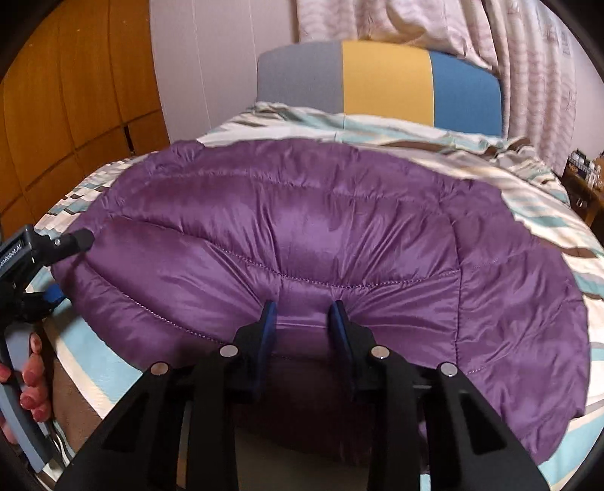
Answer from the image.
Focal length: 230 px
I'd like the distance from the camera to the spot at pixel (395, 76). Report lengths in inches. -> 26.7 inches
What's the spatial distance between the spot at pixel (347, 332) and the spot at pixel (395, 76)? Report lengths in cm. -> 101.9 centimetres
